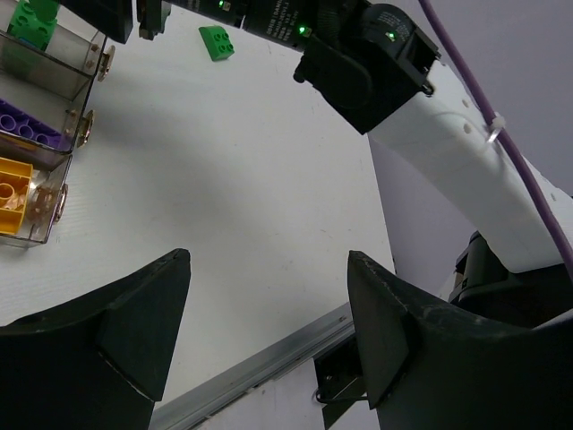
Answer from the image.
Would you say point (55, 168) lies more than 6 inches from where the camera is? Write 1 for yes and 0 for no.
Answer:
1
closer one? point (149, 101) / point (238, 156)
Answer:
point (149, 101)
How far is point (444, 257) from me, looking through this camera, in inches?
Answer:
roughly 30.7 inches
